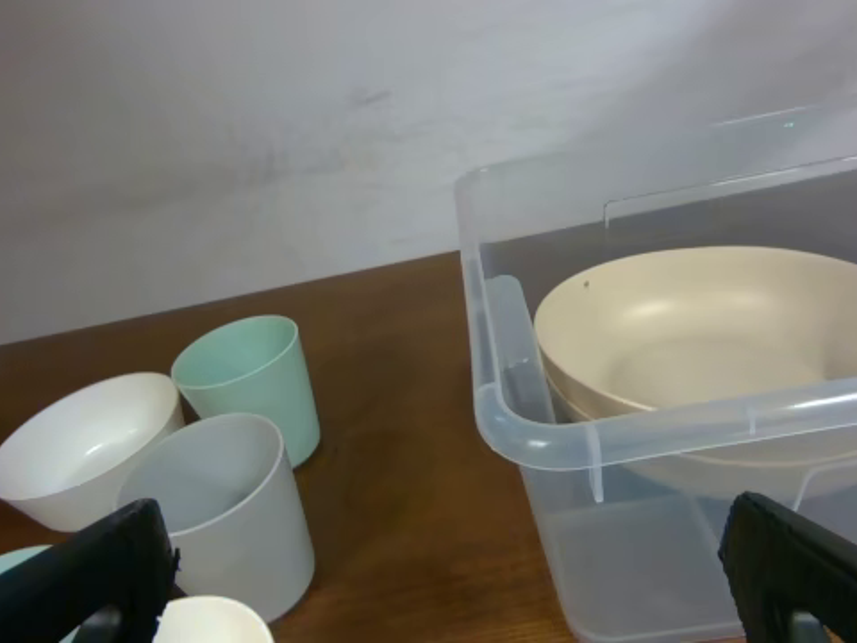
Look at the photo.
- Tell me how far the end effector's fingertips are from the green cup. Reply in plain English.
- Distance from the fingertips to the green cup: 25.6 cm.
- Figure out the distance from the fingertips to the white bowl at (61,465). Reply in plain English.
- The Euclidean distance from the gripper fingertips to the white bowl at (61,465) is 41.1 cm.
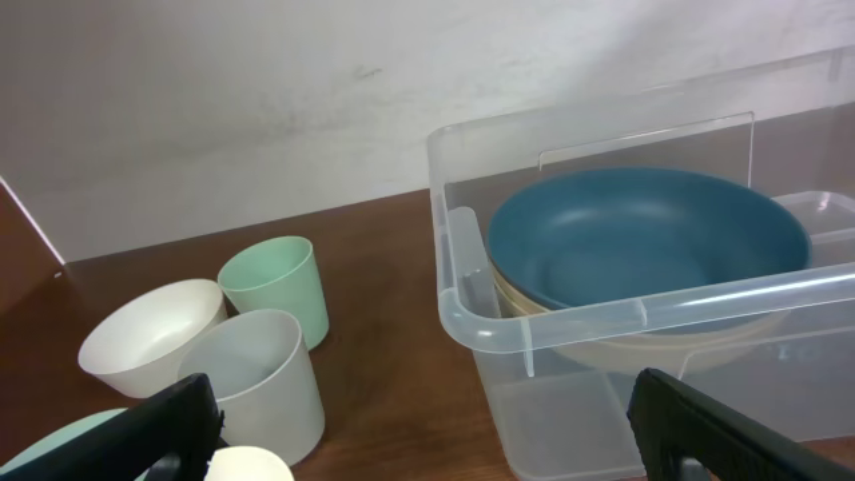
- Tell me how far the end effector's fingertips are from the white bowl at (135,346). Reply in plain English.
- Distance from the fingertips to the white bowl at (135,346): 41.2 cm.
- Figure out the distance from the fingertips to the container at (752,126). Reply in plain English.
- The Euclidean distance from the gripper fingertips to the container at (752,126) is 43.4 cm.
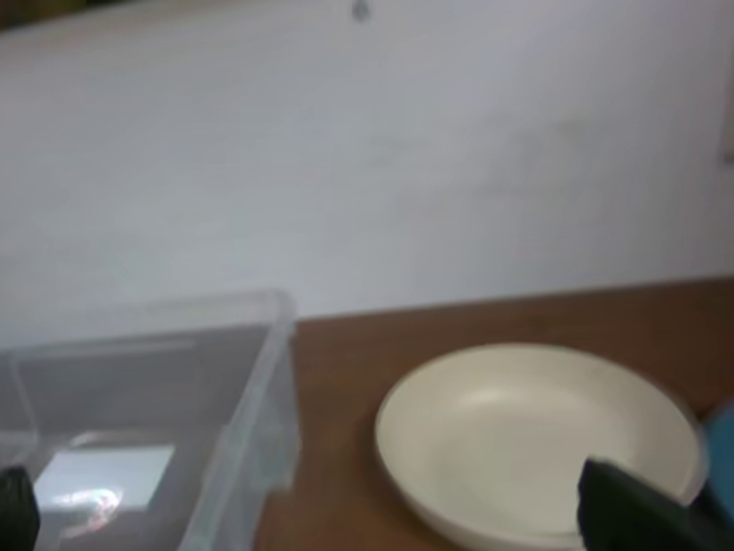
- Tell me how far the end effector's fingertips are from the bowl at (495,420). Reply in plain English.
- Distance from the fingertips to the bowl at (495,420): 40.1 cm.
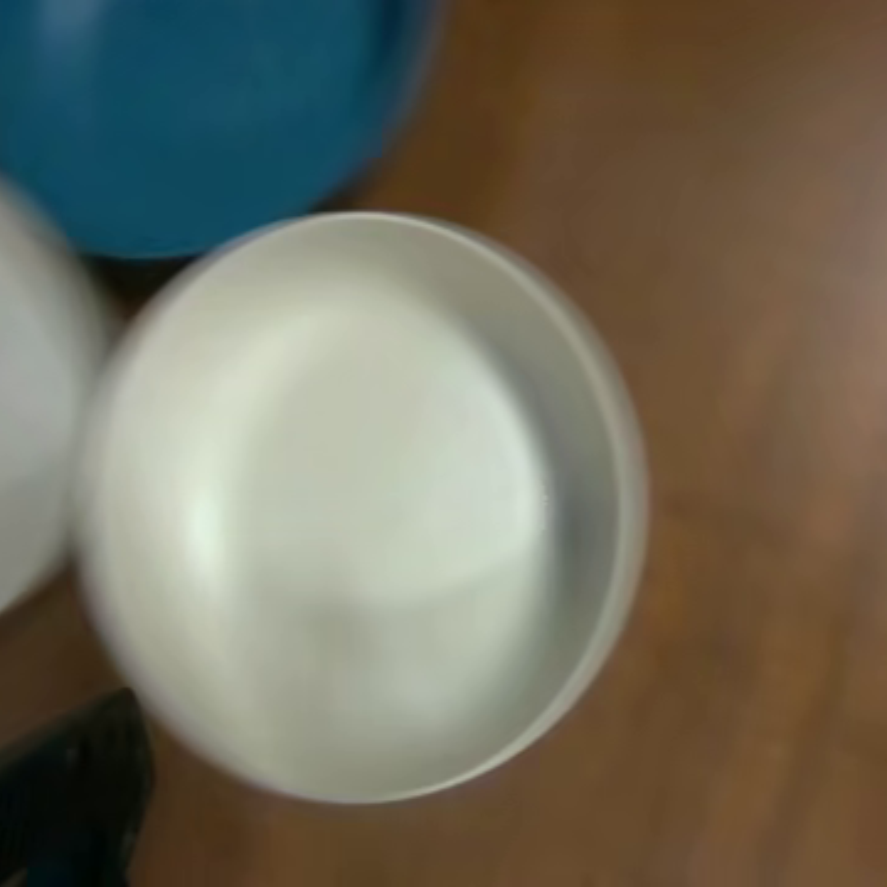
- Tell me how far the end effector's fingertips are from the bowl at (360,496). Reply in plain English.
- Distance from the fingertips to the bowl at (360,496): 23.5 cm.
